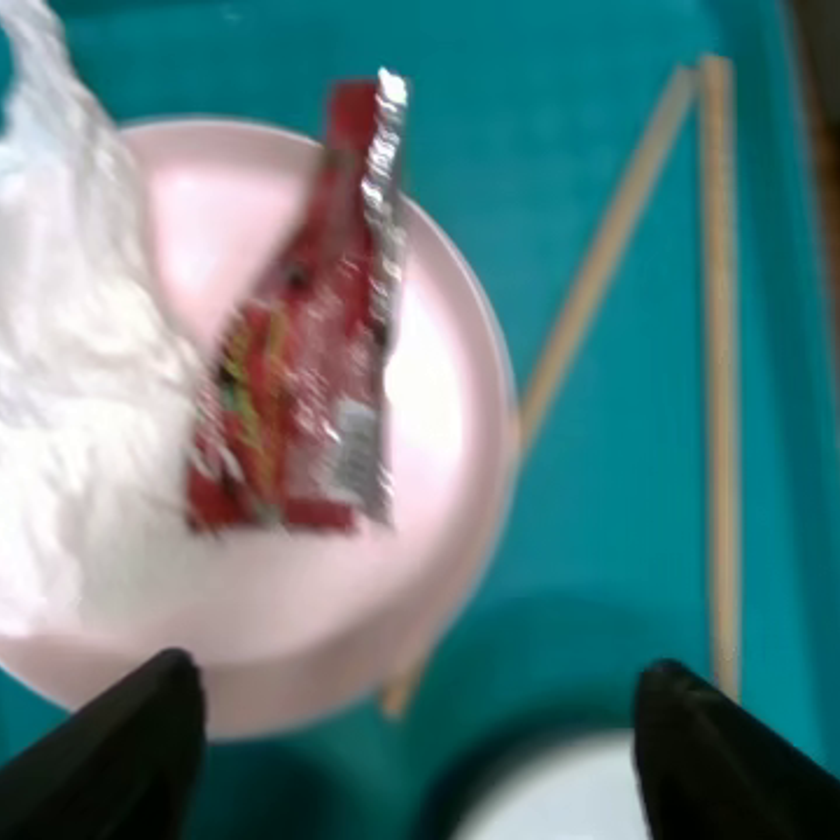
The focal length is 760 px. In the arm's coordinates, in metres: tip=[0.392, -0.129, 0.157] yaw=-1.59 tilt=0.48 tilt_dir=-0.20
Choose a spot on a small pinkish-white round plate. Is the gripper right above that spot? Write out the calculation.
Small pinkish-white round plate: at (330, 607)
Spot straight below the gripper: (373, 533)
Offset right in the picture ≈ -0.014 m
Offset up in the picture ≈ -0.024 m
Picture right, in the arm's axes = (cos(yaw), sin(yaw)) = (cos(-1.59), sin(-1.59)) = (-0.019, -1.000)
Picture up, in the arm's axes = (-sin(yaw), cos(yaw)) = (1.000, -0.019)
Move = offset right × picture right + offset up × picture up = -0.014 × (-0.019, -1.000) + (-0.024) × (1.000, -0.019) = (-0.024, 0.014) m
Target = tip + move = (0.392, -0.129) + (-0.024, 0.014) = (0.368, -0.115) m
Length of the move = √((-0.024)² + 0.014²) = 0.028 m
Lined up (within 0.02 m)? 0.028 ≥ 0.02, so no
